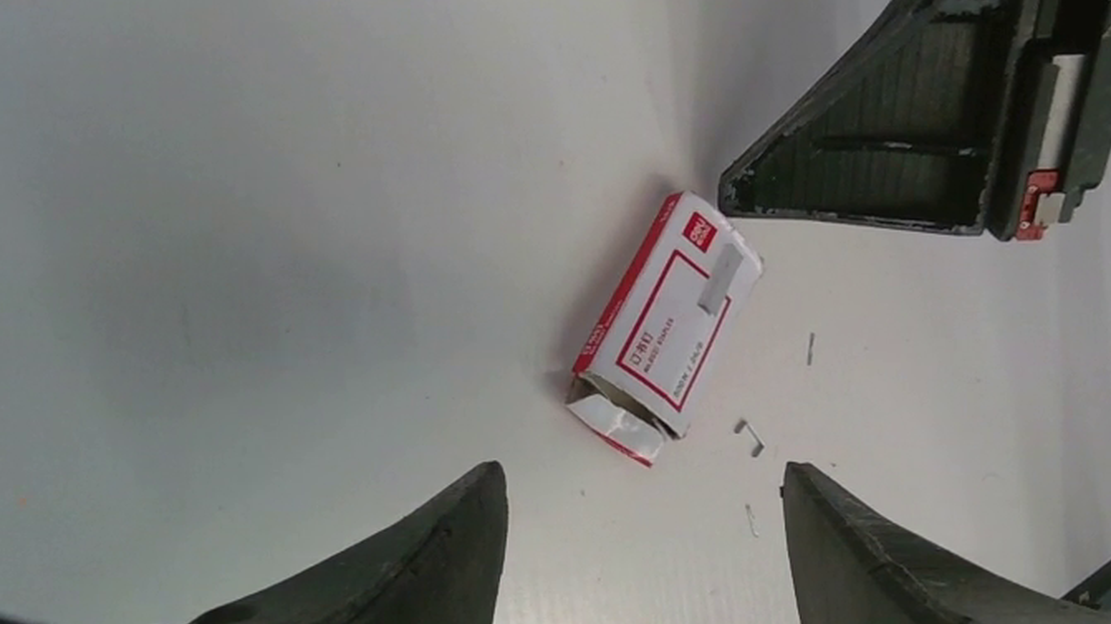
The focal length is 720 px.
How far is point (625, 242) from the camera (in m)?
0.219
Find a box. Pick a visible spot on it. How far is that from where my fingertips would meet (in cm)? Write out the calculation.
Where the fingertips would meet: at (644, 481), depth ~ 14.9 cm
Box: at (651, 351), depth ~ 21.0 cm
Ahead = object depth - fingertip depth = 21.0 - 14.9 = 6.1 cm
Right of the fingertips ~ 0.1 cm
Down from the fingertips ~ -3.1 cm
Total distance = sqrt(ahead**2 + right**2 + down**2) = sqrt(6.1**2 + 0.1**2 + (-3.1)**2) = 6.8 cm
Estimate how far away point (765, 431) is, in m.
0.258
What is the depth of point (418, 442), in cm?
17.8
